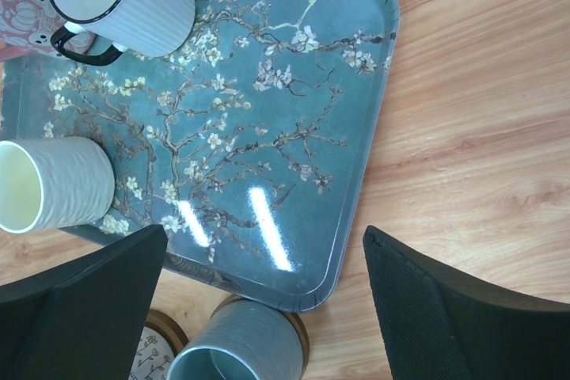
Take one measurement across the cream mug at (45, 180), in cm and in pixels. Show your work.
True span ~ 8.9 cm
Edge pixels: (43, 138), (48, 229)
Apparent span = sqrt((48 - 43)**2 + (229 - 138)**2) = 91 px
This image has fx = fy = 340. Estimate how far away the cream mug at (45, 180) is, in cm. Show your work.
Distance from the camera = focal length * true span / apparent span = 340 * 8.9 / 91 = 33.3 cm
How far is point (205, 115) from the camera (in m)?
0.344
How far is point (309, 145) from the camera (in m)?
0.315
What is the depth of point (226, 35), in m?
0.332
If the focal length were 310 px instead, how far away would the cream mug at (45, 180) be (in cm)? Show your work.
Distance from the camera = focal length * true span / apparent span = 310 * 8.9 / 91 = 30.3 cm
